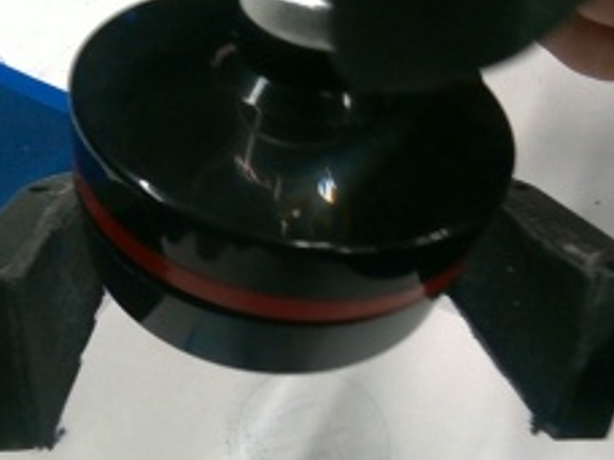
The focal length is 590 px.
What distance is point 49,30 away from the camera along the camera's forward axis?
0.255 meters

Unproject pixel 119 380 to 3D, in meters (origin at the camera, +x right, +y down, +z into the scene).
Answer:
(-0.050, 0.040, 0.151)

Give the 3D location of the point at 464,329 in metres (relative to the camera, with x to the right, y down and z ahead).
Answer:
(0.045, 0.029, 0.176)

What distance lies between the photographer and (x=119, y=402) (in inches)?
5.78

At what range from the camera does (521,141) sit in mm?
236

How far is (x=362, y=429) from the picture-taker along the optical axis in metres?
0.151

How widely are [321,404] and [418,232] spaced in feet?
0.303

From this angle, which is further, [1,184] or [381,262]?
[1,184]

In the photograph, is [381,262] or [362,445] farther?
[362,445]

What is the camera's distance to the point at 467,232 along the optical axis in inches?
3.05

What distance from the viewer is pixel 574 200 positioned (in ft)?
0.711

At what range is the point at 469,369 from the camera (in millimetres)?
167

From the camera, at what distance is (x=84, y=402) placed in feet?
0.477

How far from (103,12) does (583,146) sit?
21.6cm

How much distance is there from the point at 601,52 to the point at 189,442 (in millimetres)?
129

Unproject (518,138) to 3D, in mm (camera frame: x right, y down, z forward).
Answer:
(81, -35, 237)

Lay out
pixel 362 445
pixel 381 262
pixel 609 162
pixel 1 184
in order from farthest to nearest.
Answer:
pixel 609 162, pixel 1 184, pixel 362 445, pixel 381 262

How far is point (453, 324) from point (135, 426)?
0.095 meters

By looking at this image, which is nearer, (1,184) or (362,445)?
(362,445)

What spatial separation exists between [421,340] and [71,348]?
11.0 cm

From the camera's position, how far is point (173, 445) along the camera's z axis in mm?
141

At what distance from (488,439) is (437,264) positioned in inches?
3.76

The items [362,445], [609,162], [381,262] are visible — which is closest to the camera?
[381,262]
